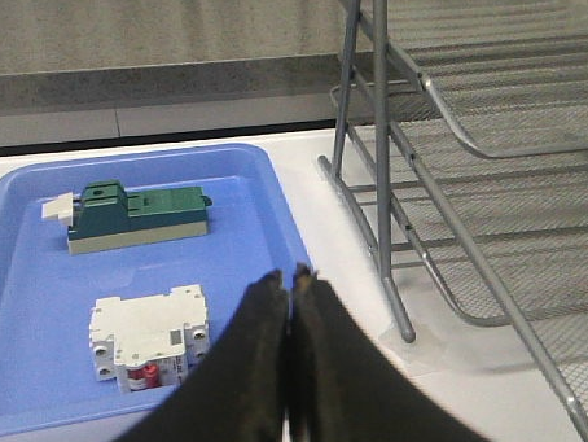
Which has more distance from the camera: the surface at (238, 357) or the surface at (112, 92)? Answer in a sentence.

That's the surface at (112, 92).

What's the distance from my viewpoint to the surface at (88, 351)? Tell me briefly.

Close to 18.1 inches.

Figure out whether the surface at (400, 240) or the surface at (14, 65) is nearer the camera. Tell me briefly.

The surface at (400, 240), it seems.

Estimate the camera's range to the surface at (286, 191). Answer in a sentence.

I'd say 25.4 inches.

